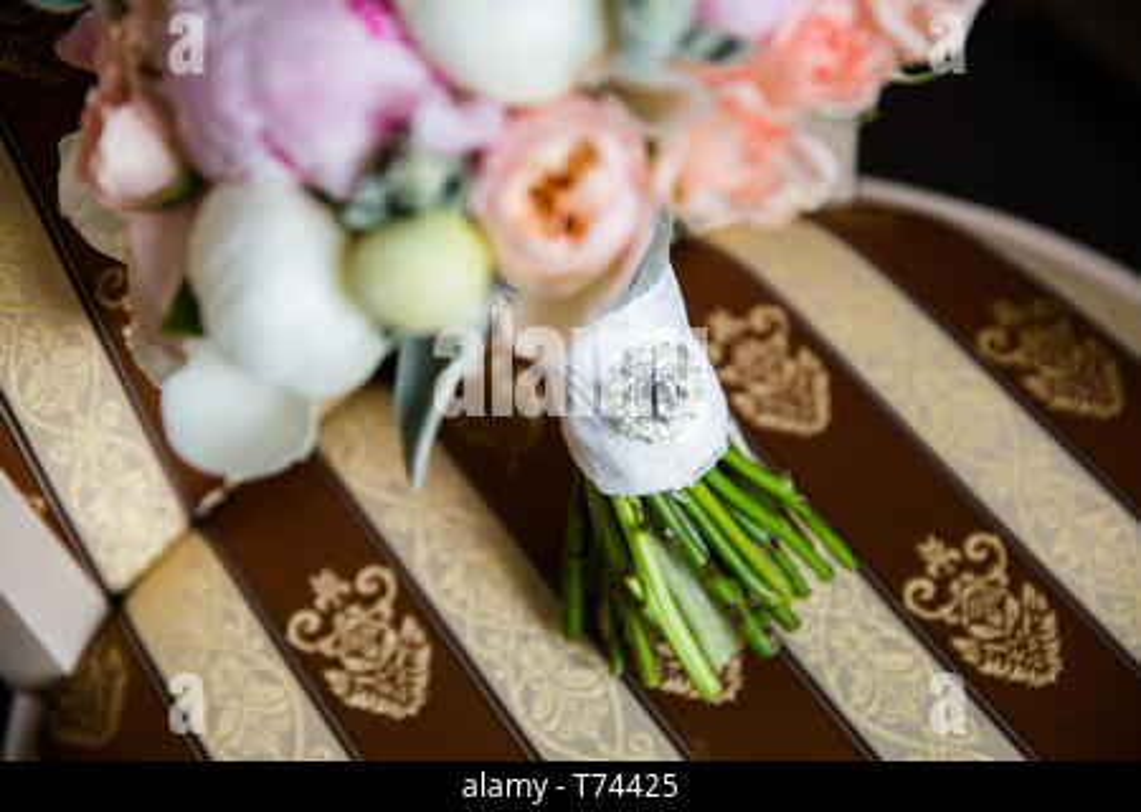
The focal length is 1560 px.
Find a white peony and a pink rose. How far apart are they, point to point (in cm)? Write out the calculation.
White peony: pixel (280, 290), depth ≈ 42.8 cm
Pink rose: pixel (564, 194), depth ≈ 42.8 cm
Offset in the image plane ≈ 8.2 cm
Depth offset = 42.8 - 42.8 = 0.0 cm
Distance = √(offset in the image plane² + depth offset²) = √(8.2² + 0.0²) = 8.2 cm
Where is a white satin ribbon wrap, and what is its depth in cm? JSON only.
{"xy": [604, 366], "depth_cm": 57.3}
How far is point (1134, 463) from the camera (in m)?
0.739
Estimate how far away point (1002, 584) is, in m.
0.721
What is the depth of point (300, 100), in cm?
41.8
